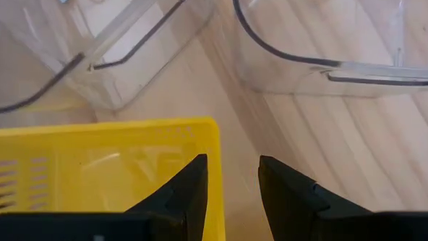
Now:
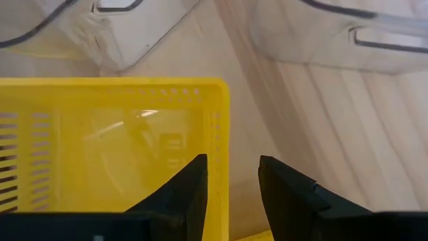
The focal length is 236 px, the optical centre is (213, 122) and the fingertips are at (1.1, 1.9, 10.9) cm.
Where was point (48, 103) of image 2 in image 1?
[48, 146]
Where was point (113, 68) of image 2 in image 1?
[110, 108]
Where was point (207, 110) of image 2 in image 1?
[199, 144]
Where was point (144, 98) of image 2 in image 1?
[140, 137]
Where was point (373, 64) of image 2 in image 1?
[352, 91]
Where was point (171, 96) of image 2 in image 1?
[166, 134]
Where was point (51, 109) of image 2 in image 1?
[51, 152]
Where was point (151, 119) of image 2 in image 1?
[147, 149]
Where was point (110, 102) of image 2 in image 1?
[107, 143]
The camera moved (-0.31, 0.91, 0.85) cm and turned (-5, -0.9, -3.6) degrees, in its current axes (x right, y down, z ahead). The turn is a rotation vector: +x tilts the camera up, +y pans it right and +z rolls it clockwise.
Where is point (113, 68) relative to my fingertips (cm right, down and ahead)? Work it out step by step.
Same point in image 1: (110, 108)
Lens distortion: small
Without the rotation = (110, 108) rotated by (5, 0.9, 3.6) degrees = (115, 81)
Shift in y = 81 - 68 = 13 px
Pixels from centre = 81 - 122 = -41 px
Depth = (focal length × move down - pixels from centre × move ahead) / shift = (236 × 0.91 - (-41) × 0.85) / 13 = (214.76 - (-34.85)) / 13 = 249.61 / 13 = 19.2 cm
Right of the camera = (x - centre x) × depth / focal length = (113 - 213) × 19.2 / 236 = -8.1 cm
Down from the camera = (y - centre y) × depth / focal length = (68 - 122) × 19.2 / 236 = -4.4 cm
Offset = (right, down, depth) - fingertips = (-8.1, -4.4, 19.2) - (1.1, 1.9, 10.9) = (-9.2, -6.3, 8.3) cm
Between the fingers? no
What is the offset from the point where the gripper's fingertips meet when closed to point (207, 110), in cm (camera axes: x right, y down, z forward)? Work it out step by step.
Same point in image 1: (199, 144)
Lens distortion: small
Without the rotation = (199, 144) rotated by (5, 0.9, 3.6) degrees = (202, 123)
Shift in y = 123 - 110 = 13 px
Pixels from centre = 123 - 122 = 1 px
Depth = (focal length × move down - pixels from centre × move ahead) / shift = (236 × 0.91 - 1 × 0.85) / 13 = (214.76 - 0.85) / 13 = 213.91 / 13 = 16.5 cm
Right of the camera = (x - centre x) × depth / focal length = (207 - 213) × 16.5 / 236 = -0.4 cm
Down from the camera = (y - centre y) × depth / focal length = (110 - 122) × 16.5 / 236 = -0.8 cm
Offset = (right, down, depth) - fingertips = (-0.4, -0.8, 16.5) - (1.1, 1.9, 10.9) = (-1.5, -2.7, 5.6) cm
Between the fingers? no
